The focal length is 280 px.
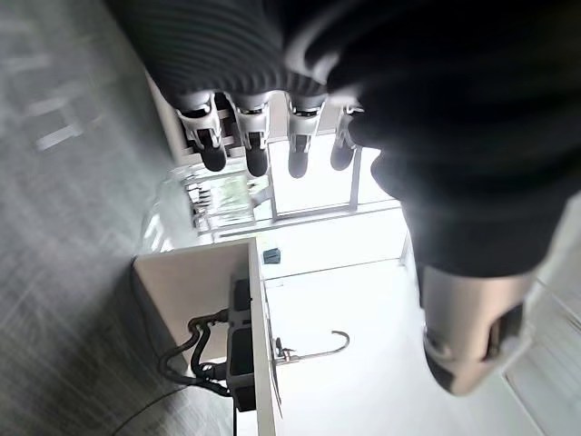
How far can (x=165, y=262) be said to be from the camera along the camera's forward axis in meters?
1.51

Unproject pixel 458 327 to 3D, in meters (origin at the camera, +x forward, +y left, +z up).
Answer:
(0.066, -0.038, -0.021)

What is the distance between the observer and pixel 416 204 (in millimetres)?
60

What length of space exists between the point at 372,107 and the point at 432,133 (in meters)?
0.01

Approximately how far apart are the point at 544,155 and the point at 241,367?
1.19 metres

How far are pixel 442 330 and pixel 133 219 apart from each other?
1760mm

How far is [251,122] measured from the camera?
142mm

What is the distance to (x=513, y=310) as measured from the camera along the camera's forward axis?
61 mm

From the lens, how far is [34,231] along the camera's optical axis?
888mm

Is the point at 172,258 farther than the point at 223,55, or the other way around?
the point at 172,258

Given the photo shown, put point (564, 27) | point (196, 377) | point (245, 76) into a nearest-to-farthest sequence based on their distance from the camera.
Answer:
point (564, 27) → point (245, 76) → point (196, 377)

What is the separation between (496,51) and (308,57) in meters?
0.03

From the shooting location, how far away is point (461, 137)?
48mm

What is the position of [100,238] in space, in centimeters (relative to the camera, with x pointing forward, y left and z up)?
(123.1, 84.8, -1.7)

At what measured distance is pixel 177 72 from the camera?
6.6cm

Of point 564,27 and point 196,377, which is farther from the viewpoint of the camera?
point 196,377

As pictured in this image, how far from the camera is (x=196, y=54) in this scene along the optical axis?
0.06m

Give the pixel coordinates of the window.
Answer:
(313, 187)
